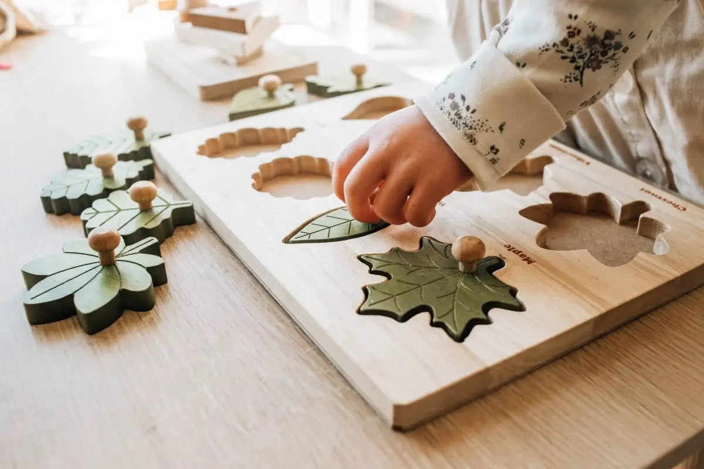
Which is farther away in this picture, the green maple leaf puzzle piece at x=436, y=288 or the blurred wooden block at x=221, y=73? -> the blurred wooden block
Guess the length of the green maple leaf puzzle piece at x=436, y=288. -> 3.2 inches
